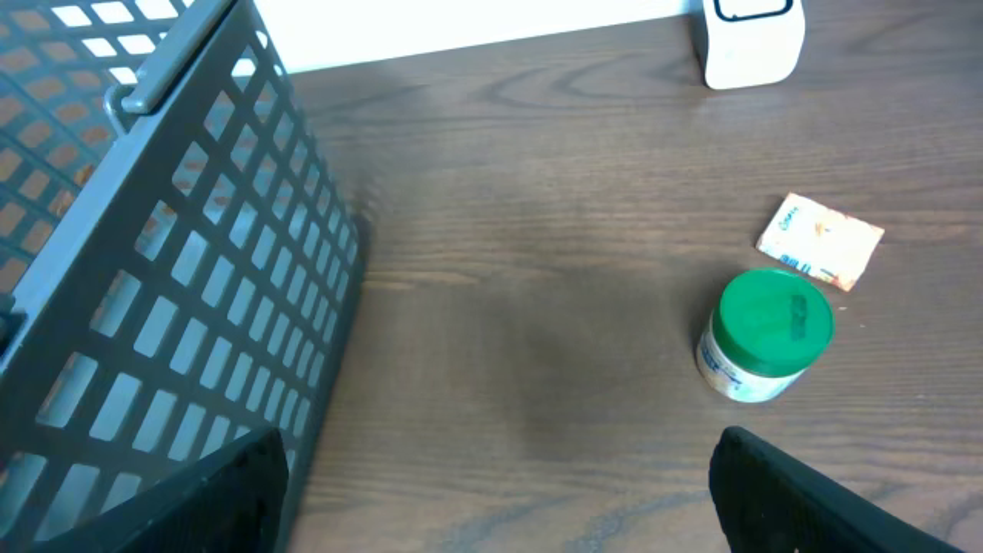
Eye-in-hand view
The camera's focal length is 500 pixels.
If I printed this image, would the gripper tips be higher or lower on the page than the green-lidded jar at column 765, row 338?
Lower
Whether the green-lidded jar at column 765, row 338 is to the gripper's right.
Yes
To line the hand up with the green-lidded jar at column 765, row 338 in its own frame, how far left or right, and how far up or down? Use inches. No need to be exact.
Right 6 inches and down 4 inches
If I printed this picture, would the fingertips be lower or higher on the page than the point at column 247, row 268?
Lower
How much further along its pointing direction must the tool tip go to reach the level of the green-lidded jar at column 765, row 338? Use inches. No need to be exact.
7 inches
